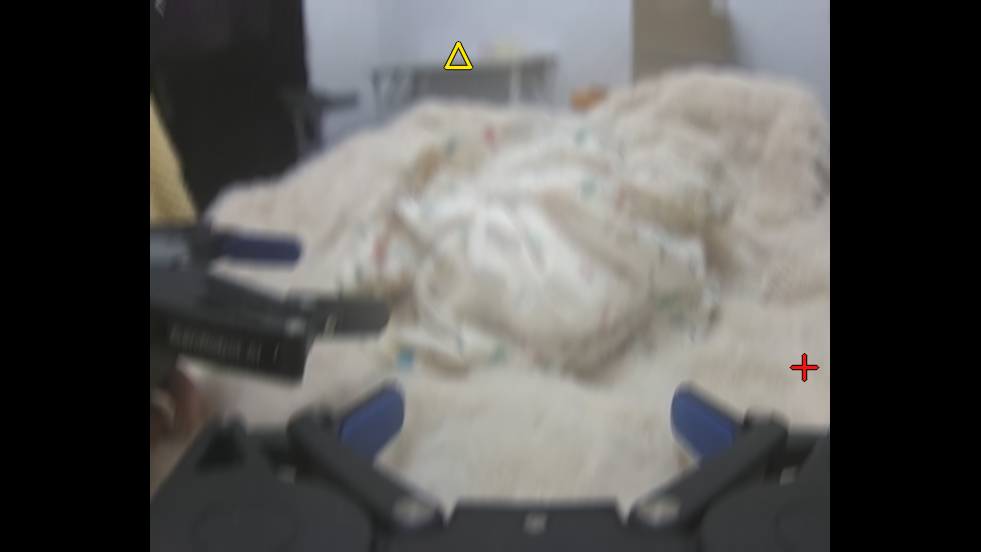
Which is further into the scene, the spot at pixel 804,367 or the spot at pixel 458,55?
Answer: The spot at pixel 458,55.
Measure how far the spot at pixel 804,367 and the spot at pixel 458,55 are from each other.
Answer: 243.6 centimeters.
